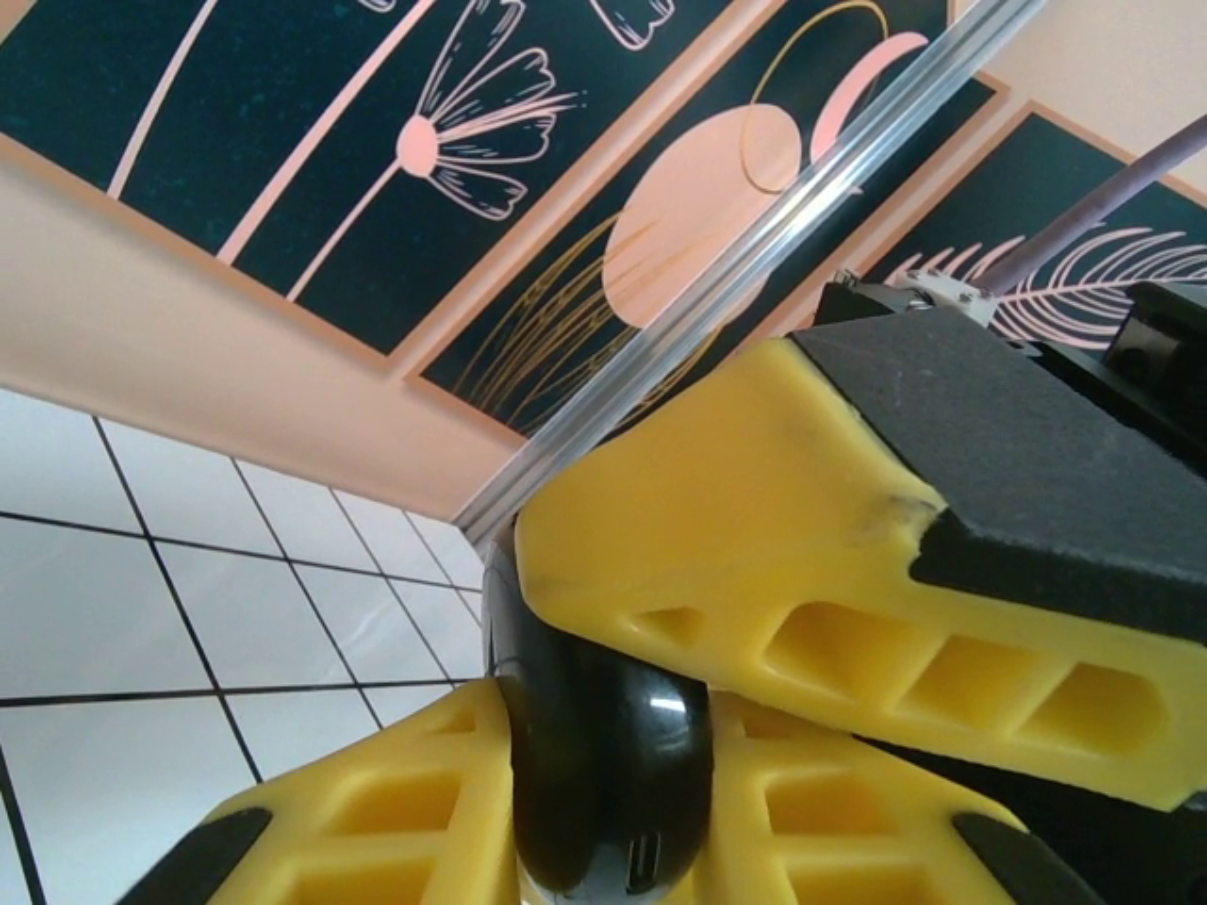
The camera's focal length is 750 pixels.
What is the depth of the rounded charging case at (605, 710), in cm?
7.5
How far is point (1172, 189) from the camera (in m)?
0.677
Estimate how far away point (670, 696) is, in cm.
7.2
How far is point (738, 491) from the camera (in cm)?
6.9
